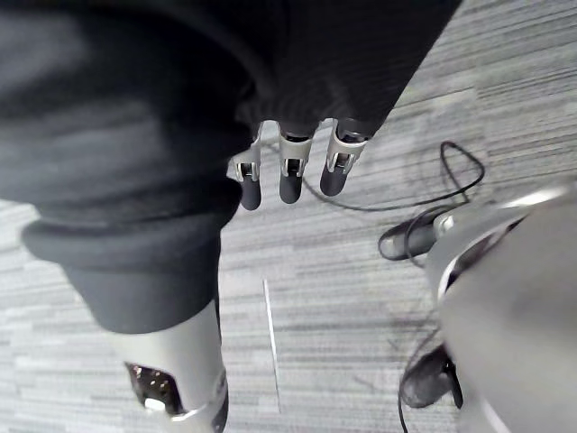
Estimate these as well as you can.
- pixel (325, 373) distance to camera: 58.4 cm
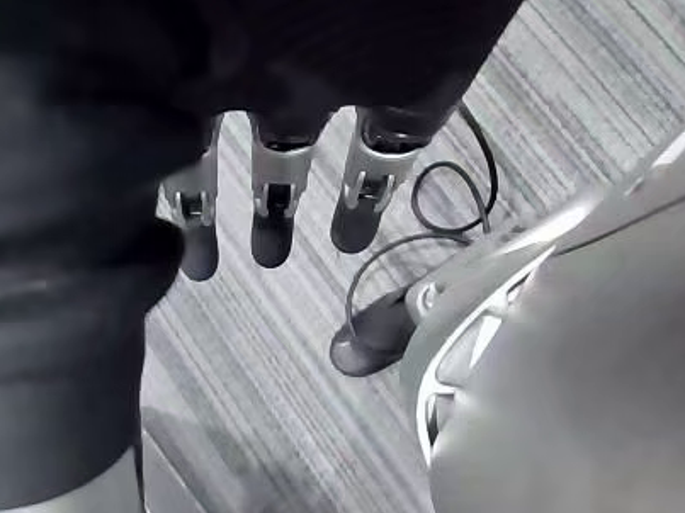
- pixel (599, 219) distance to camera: 12.8 cm
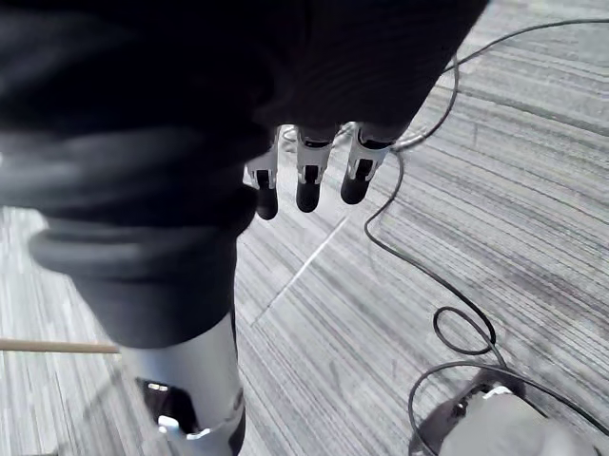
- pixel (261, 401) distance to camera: 54.5 cm
